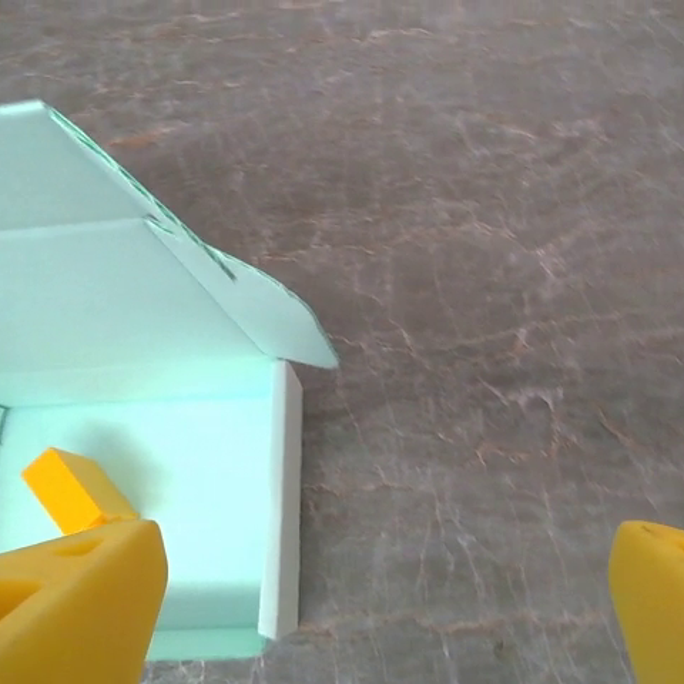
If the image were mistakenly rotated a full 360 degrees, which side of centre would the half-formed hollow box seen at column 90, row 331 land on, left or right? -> Left.
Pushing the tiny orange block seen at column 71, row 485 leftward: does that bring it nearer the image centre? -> No.
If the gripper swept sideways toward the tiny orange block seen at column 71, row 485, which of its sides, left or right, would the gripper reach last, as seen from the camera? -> Left.
